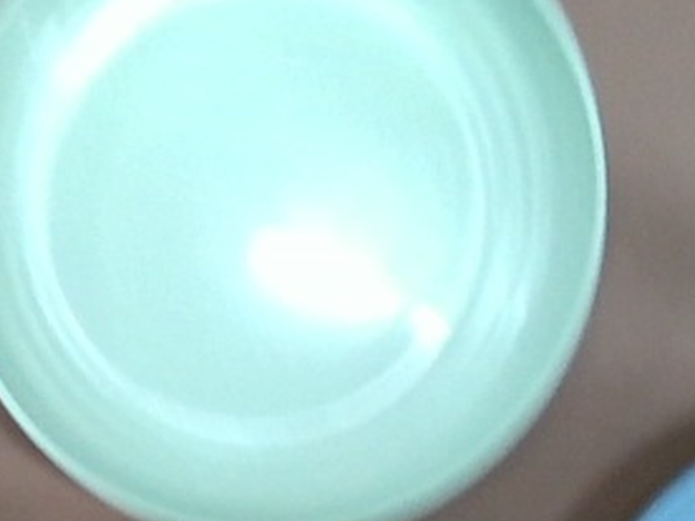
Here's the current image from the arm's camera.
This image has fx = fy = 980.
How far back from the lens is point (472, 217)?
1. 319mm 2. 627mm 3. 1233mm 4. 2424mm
1
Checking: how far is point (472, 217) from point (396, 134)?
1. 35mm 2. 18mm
1
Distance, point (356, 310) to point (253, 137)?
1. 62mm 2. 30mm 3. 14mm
1
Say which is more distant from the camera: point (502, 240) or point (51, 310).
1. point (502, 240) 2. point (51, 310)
1
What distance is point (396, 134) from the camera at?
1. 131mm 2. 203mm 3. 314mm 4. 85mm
3
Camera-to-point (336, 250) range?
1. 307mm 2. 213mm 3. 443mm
1
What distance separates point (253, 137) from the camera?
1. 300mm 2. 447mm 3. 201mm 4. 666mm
1
